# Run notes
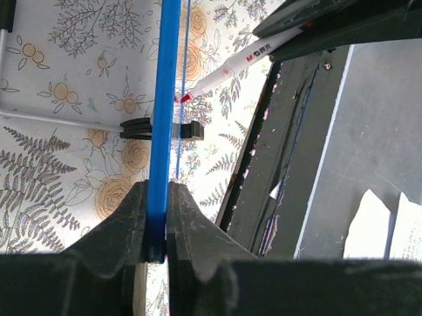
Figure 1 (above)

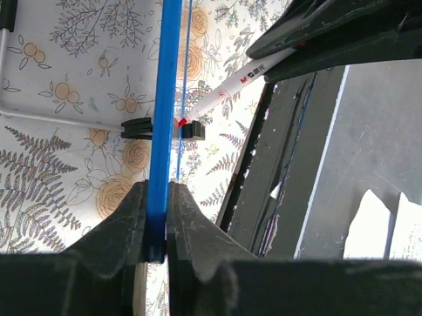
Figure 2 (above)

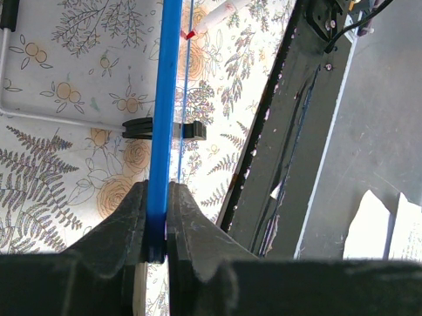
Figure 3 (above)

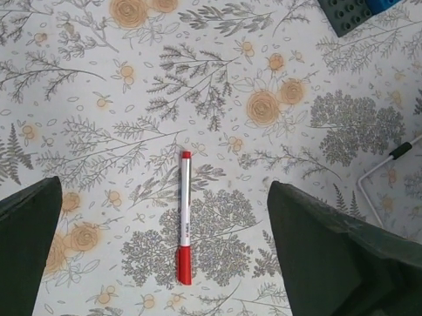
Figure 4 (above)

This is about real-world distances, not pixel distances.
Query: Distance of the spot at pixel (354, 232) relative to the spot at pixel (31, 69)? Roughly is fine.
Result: Approximately 350 millimetres.
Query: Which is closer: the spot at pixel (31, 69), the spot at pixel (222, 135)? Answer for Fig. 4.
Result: The spot at pixel (31, 69).
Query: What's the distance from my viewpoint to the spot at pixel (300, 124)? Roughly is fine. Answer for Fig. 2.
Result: Approximately 477 millimetres.
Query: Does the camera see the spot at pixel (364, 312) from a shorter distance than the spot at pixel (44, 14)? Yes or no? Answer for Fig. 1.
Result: Yes.
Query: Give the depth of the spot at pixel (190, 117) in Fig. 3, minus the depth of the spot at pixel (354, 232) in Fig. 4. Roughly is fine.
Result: 259 millimetres.
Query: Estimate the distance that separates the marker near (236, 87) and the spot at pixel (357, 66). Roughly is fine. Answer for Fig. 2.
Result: Approximately 419 millimetres.
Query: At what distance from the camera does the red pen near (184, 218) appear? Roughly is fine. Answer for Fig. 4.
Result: Approximately 398 millimetres.
